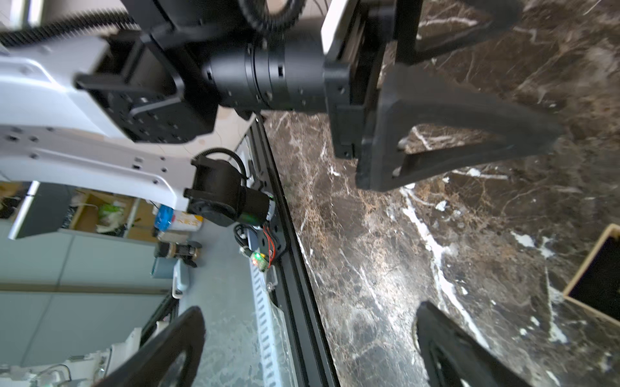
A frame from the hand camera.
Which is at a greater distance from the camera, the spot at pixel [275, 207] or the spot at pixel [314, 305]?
spot at pixel [275, 207]
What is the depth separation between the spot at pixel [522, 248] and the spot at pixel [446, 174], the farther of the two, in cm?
5.3
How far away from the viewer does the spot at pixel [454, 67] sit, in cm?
24.2
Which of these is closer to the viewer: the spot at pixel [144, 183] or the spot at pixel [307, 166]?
spot at pixel [144, 183]
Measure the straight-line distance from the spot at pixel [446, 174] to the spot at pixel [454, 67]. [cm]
12.0
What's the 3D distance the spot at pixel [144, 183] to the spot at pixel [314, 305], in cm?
26.6
